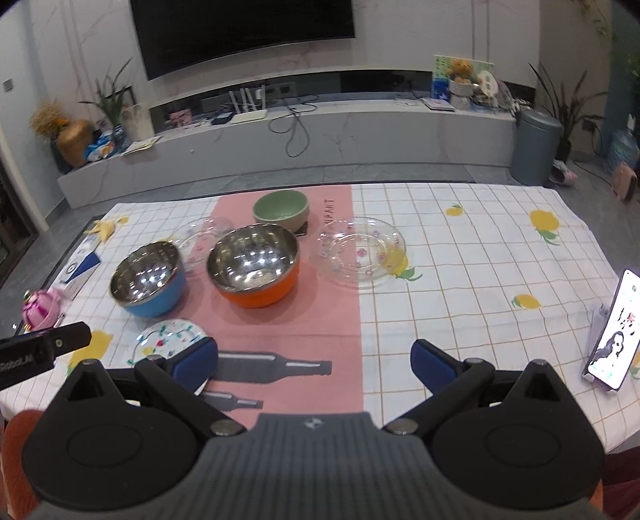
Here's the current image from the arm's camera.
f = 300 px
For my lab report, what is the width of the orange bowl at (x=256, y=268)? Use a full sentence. The true width of the orange bowl at (x=256, y=268) is 12.4 centimeters.
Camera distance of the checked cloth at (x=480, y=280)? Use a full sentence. The camera sees the checked cloth at (x=480, y=280) at a depth of 40.4 centimeters.
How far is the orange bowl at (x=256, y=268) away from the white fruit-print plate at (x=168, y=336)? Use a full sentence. The 3D distance between the orange bowl at (x=256, y=268) and the white fruit-print plate at (x=168, y=336) comes to 16.4 centimeters.
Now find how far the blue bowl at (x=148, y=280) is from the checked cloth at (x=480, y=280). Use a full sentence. The distance from the checked cloth at (x=480, y=280) to the blue bowl at (x=148, y=280) is 51.5 centimeters.
